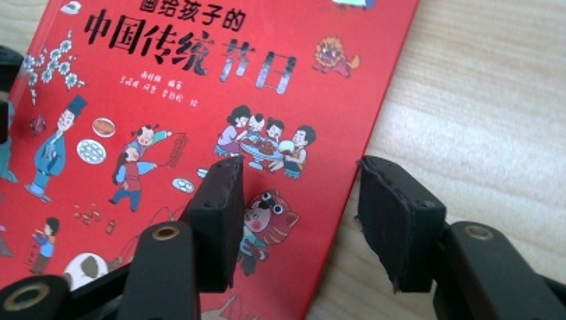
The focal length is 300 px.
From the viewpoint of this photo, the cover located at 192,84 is 12.7 cm away.
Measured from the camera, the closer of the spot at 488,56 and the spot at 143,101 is the spot at 488,56.
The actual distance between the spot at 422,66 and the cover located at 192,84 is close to 9.1 cm.
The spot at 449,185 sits 10.5 cm from the camera.
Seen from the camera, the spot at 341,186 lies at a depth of 9.4 cm.
